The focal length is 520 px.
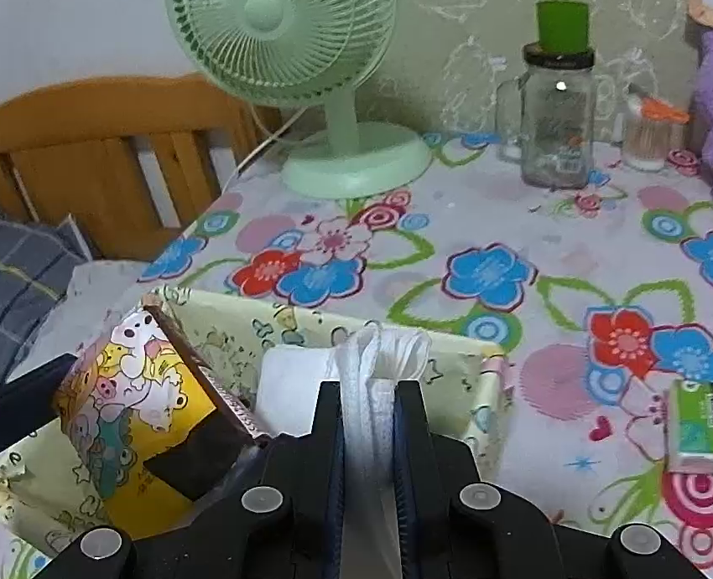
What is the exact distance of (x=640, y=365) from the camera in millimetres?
307

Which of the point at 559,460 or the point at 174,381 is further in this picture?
the point at 559,460

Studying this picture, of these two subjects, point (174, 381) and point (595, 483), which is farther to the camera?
point (595, 483)

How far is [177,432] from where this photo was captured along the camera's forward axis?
0.13 meters

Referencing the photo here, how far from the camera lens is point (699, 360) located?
0.30m

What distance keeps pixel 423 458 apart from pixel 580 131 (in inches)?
17.63

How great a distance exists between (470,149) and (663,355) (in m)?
0.36

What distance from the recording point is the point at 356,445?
0.382ft

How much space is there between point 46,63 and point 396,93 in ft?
2.19

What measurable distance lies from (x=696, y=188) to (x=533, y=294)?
0.889 feet

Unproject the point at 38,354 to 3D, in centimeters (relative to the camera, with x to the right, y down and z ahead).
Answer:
(-38.3, 8.1, 53.6)

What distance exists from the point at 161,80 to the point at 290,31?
0.40 metres

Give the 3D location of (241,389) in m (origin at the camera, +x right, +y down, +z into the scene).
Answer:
(-0.068, 0.059, 0.296)

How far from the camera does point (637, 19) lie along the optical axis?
0.47 meters

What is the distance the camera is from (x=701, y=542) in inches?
8.07

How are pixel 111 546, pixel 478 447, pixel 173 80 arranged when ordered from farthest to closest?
pixel 173 80, pixel 478 447, pixel 111 546

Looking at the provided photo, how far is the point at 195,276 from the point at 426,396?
0.30 meters

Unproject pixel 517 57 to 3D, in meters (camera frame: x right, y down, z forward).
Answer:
(0.194, -0.278, 0.555)

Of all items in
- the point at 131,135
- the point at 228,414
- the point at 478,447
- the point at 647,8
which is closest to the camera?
the point at 228,414

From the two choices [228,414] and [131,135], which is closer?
[228,414]

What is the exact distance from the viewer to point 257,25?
1.282 ft

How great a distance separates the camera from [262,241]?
0.49 metres

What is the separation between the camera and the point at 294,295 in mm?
424
